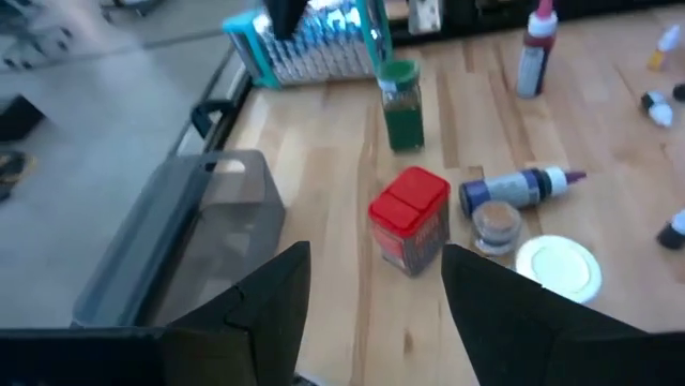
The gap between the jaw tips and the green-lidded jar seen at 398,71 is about 0.298m.
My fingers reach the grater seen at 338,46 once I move 0.021m left, 0.087m up and 0.434m forward.
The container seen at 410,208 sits 0.180m from the gripper's fingertips.
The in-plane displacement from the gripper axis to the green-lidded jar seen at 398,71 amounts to 0.044m right and 0.055m up.
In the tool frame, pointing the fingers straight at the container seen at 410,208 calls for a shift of 0.042m right and 0.051m down.
